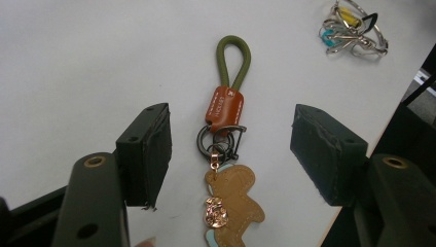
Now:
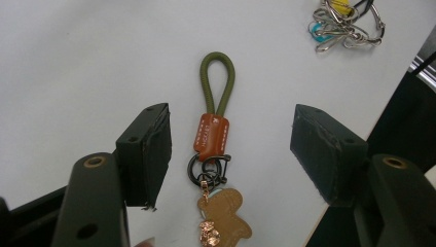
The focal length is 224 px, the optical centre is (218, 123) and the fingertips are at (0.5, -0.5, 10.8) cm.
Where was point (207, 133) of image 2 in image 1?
[221, 104]
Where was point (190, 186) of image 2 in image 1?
[198, 160]
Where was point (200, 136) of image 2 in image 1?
[213, 107]
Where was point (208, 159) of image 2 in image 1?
[220, 129]
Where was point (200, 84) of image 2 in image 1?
[215, 62]
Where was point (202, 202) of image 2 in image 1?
[210, 175]
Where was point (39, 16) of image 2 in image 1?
out of view
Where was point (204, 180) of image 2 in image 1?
[214, 153]
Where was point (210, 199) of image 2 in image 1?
[219, 173]
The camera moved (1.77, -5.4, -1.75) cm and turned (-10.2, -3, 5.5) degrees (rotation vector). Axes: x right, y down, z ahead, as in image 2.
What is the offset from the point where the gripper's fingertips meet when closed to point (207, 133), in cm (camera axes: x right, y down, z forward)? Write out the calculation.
In image 1: (221, 104)
Lens distortion: small
Without the rotation = (221, 104) rotated by (10.2, 3, -5.5) degrees = (229, 62)
Parallax in y = 62 − 133 = -71 px
Pixels from centre = 62 − 123 = -61 px
Depth = (focal length × move down − pixels from centre × move ahead) ÷ parallax = (224 × (-5.4) − (-61) × (-1.75)) ÷ (-71) = (-1209.6 − 106.75) ÷ (-71) = -1316.35 ÷ (-71) = 18.5 cm
Right of the camera = (x − centre x) × depth ÷ focal length = (207 − 218) × 18.5 ÷ 224 = -0.9 cm
Down from the camera = (y − centre y) × depth ÷ focal length = (133 − 123) × 18.5 ÷ 224 = 0.8 cm
Offset = (right, down, depth) − fingertips = (-0.9, 0.8, 18.5) − (0.5, -0.5, 10.8) = (-1.4, 1.3, 7.7) cm
Between the fingers? no
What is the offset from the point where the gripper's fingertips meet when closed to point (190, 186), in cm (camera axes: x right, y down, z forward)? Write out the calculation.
In image 1: (198, 160)
Lens distortion: small
Without the rotation = (198, 160) rotated by (10.2, 3, -5.5) degrees = (212, 121)
Parallax in y = 121 − 186 = -65 px
Pixels from centre = 121 − 123 = -2 px
Depth = (focal length × move down − pixels from centre × move ahead) ÷ parallax = (224 × (-5.4) − (-2) × (-1.75)) ÷ (-65) = (-1209.6 − 3.5) ÷ (-65) = -1213.1 ÷ (-65) = 18.7 cm
Right of the camera = (x − centre x) × depth ÷ focal length = (190 − 218) × 18.7 ÷ 224 = -2.3 cm
Down from the camera = (y − centre y) × depth ÷ focal length = (186 − 123) × 18.7 ÷ 224 = 5.3 cm
Offset = (right, down, depth) − fingertips = (-2.3, 5.3, 18.7) − (0.5, -0.5, 10.8) = (-2.8, 5.8, 7.9) cm
Between the fingers? no
